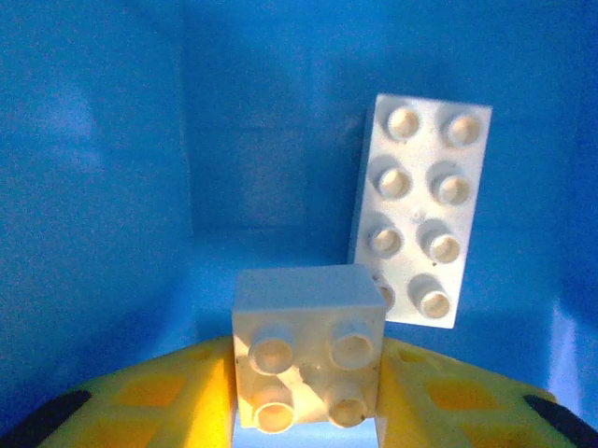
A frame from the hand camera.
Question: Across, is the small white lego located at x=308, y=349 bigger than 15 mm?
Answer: yep

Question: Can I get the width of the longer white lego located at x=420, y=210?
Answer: approximately 32 mm

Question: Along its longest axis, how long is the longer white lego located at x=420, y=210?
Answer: approximately 63 mm

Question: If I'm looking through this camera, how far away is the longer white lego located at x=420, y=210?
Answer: approximately 101 mm

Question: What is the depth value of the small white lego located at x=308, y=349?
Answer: approximately 80 mm

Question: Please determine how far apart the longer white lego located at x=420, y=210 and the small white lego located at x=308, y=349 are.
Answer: approximately 49 mm

